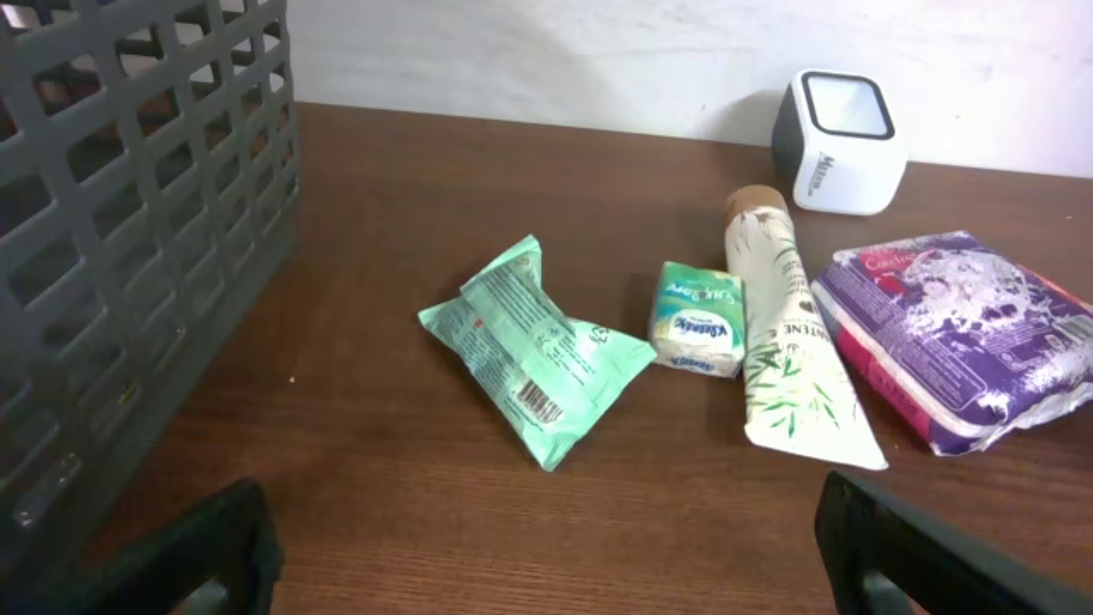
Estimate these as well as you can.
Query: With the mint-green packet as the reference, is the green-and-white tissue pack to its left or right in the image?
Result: Right.
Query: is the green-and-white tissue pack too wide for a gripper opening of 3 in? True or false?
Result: False.
